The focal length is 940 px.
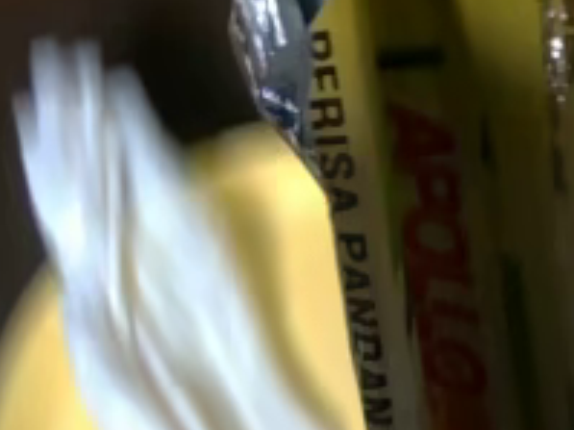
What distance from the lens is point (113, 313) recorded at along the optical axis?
222 mm

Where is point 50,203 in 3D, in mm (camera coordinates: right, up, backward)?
(-53, 2, -222)

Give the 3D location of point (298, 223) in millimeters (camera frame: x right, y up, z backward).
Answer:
(4, -2, -239)

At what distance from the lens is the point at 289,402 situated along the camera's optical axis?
0.23 m

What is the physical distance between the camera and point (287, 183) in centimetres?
23.7

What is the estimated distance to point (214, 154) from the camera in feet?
0.77

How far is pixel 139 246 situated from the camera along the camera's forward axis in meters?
0.22

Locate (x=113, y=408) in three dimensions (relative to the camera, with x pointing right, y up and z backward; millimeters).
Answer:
(-39, -45, -221)

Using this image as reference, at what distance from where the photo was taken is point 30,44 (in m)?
0.28

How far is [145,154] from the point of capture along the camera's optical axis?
0.711 feet

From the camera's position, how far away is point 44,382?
0.813 ft

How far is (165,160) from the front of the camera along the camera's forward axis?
218mm
